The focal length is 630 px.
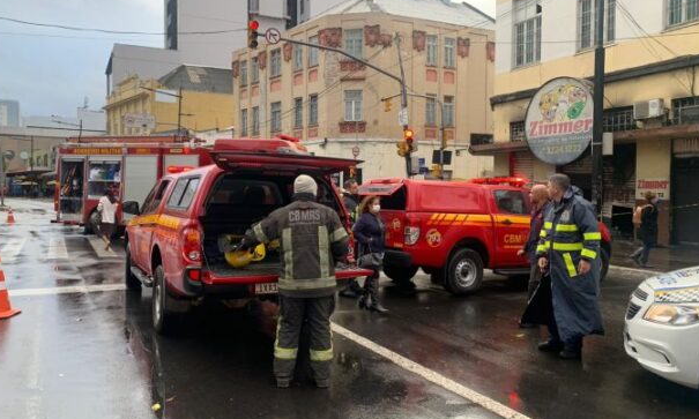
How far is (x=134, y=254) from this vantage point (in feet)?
29.2

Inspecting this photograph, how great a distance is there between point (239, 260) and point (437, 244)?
3678 mm

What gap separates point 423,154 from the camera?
117 feet

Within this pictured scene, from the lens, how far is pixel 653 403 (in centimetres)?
486

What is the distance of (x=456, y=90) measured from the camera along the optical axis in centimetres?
3706

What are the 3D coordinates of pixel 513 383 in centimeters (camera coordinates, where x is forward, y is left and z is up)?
(532, -139, -148)

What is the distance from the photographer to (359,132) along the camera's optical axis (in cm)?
3475

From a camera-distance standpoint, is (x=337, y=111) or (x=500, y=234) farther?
(x=337, y=111)

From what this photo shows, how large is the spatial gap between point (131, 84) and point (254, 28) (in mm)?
52325

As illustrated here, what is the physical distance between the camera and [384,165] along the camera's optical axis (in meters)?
34.5

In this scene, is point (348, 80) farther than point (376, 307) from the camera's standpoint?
Yes

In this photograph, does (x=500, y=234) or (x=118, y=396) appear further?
(x=500, y=234)

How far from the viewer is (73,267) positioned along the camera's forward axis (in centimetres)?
1213

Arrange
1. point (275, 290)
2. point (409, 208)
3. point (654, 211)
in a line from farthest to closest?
1. point (654, 211)
2. point (409, 208)
3. point (275, 290)

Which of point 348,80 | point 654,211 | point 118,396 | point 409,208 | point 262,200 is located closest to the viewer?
point 118,396

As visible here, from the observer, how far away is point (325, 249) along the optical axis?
17.3ft

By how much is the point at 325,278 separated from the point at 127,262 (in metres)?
5.38

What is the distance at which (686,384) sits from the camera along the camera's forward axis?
473cm

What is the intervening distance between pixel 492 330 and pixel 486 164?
30.9 metres

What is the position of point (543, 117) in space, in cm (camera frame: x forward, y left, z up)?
(1906, -590, 281)

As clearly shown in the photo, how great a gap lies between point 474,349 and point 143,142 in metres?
14.5

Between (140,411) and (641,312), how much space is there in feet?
13.2

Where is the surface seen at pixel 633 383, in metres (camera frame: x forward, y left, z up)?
(5.34, -2.42, -1.48)
